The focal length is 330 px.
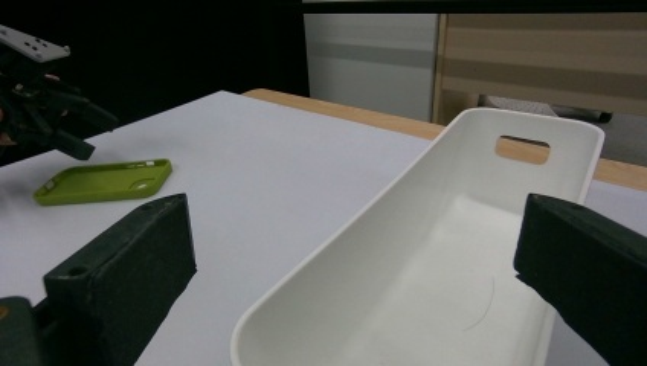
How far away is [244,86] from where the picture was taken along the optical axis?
1550 mm

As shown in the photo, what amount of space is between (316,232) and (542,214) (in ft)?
0.792

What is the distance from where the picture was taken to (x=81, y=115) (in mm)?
442

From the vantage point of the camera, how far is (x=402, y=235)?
24.2 cm

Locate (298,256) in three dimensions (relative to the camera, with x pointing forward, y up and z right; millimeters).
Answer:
(287, -64, -21)

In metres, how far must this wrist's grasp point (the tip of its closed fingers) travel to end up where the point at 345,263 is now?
0.082

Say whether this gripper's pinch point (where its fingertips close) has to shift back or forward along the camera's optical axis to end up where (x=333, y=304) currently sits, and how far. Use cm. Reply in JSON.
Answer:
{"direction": "forward", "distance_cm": 7.5}

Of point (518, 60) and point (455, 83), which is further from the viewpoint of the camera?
point (455, 83)

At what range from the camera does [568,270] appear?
0.075m

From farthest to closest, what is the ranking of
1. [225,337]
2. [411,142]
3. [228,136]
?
[228,136], [411,142], [225,337]

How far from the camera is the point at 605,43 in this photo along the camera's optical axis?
1070mm

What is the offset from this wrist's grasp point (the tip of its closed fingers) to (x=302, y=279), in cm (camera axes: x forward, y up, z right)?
(4.4, -3.9, -1.8)

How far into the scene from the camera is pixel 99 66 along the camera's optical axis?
1076 millimetres

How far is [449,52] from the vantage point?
1.411 meters

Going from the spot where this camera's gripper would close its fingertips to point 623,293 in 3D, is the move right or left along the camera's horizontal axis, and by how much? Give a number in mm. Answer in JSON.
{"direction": "right", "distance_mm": 49}

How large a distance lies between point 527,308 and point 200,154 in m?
0.426

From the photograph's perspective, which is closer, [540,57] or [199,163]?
[199,163]

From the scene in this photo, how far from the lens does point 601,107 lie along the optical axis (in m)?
1.150

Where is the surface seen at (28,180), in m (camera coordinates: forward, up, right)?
(0.457, 0.003, -0.409)

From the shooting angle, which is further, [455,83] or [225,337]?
[455,83]

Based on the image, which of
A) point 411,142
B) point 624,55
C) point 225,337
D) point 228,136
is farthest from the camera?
point 624,55

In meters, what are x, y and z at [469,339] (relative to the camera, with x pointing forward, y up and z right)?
(0.211, -0.100, 0.093)

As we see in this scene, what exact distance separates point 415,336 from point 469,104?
1906 mm

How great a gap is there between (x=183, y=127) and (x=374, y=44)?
48.69 inches

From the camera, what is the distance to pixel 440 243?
284 millimetres

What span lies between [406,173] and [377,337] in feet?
0.360

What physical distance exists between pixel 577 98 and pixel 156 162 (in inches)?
54.58
